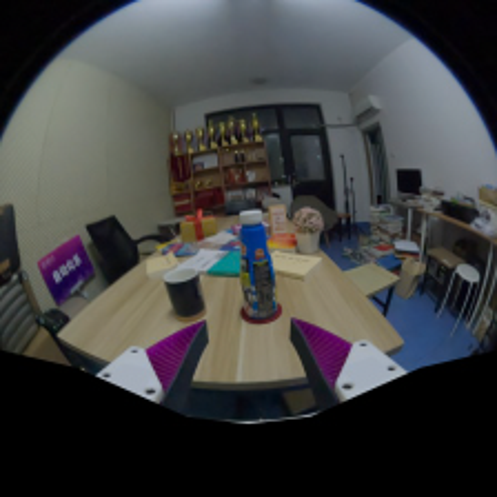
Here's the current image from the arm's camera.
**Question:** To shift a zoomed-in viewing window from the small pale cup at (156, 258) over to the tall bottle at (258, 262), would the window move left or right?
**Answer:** right

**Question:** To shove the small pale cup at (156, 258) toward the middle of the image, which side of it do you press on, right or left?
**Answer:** left

